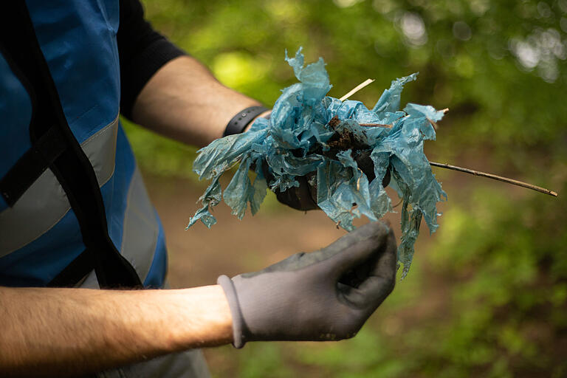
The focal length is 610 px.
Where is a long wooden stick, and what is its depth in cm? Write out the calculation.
Pixel: (494, 178)
Edge pixels: (429, 162), (556, 193)
Span in pixels = √((556 − 429)² + (193 − 162)²) = 131 px
True span ≈ 11.8 cm
Depth = focal length × true span ÷ span in pixels = 610 × 11.8 ÷ 131 = 54.9 cm
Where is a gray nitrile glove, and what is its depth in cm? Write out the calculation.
Pixel: (314, 290)
Edge pixels: (233, 322), (396, 258)
Span in pixels = √((396 − 233)² + (322 − 258)²) = 175 px
True span ≈ 15.4 cm
Depth = focal length × true span ÷ span in pixels = 610 × 15.4 ÷ 175 = 53.7 cm
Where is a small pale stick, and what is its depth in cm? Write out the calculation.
Pixel: (357, 88)
Edge pixels: (340, 100), (373, 79)
Span in pixels = √((373 − 340)² + (100 − 79)²) = 39 px
True span ≈ 4.1 cm
Depth = focal length × true span ÷ span in pixels = 610 × 4.1 ÷ 39 = 64.1 cm
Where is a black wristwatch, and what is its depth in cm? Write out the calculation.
Pixel: (243, 119)
Edge pixels: (222, 134), (263, 106)
Span in pixels = √((263 − 222)² + (134 − 106)²) = 50 px
True span ≈ 5.6 cm
Depth = focal length × true span ÷ span in pixels = 610 × 5.6 ÷ 50 = 68.3 cm
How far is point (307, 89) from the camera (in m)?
0.57
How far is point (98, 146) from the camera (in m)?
0.58
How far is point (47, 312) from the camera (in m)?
0.51
